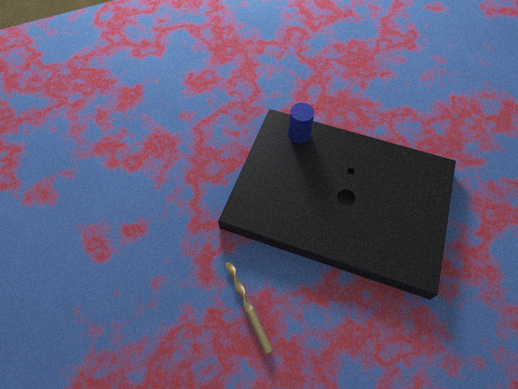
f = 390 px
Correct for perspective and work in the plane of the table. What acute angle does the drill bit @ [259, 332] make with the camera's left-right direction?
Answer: 65 deg
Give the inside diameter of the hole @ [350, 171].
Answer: 0.5 cm
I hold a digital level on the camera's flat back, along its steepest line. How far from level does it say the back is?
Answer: 29 deg
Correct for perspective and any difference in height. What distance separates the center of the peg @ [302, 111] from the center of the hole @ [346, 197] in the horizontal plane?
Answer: 6.2 cm
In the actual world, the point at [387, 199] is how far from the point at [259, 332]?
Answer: 12.3 cm
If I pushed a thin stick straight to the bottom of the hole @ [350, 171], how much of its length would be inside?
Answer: 0.7 cm
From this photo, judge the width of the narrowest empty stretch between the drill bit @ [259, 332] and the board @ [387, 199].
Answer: 2.0 cm
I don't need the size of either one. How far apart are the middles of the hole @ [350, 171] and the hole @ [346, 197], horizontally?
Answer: 2.2 cm
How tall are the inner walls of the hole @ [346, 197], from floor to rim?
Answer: 0.7 cm
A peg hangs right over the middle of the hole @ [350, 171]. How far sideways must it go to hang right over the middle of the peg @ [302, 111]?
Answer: 4.8 cm
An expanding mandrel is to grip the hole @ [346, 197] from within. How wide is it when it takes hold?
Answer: 1.3 cm
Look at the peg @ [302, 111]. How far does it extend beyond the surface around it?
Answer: 2.5 cm
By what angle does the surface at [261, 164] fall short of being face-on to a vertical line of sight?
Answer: 0 deg
